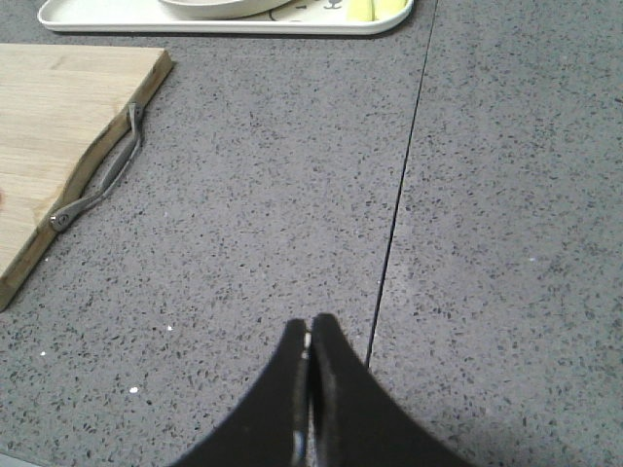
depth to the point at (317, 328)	4.1 inches
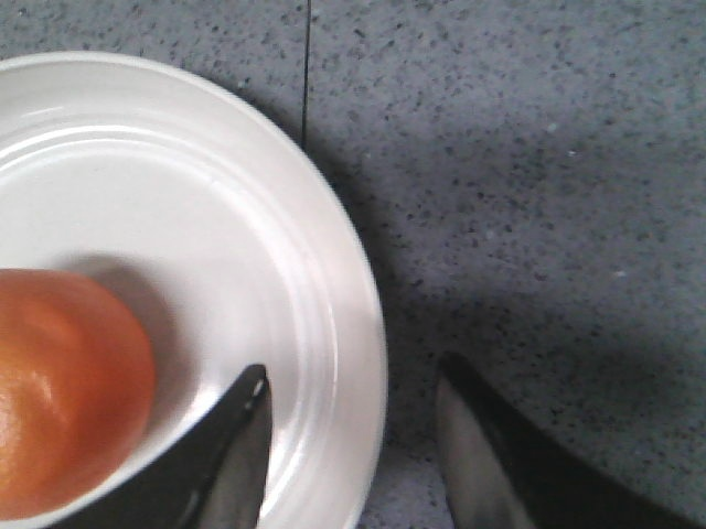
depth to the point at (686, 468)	7.1 inches
